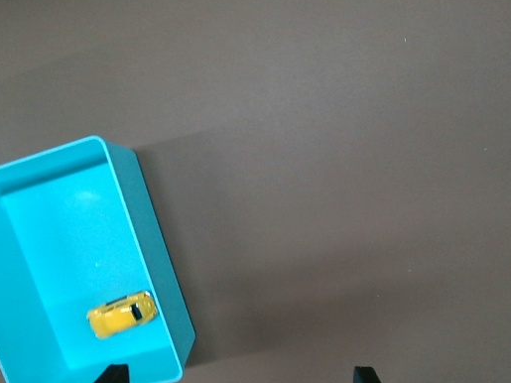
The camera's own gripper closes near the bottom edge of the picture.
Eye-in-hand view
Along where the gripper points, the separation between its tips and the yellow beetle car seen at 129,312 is 371mm.
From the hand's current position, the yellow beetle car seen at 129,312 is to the left.
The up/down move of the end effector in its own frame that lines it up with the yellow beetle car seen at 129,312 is 87mm down.
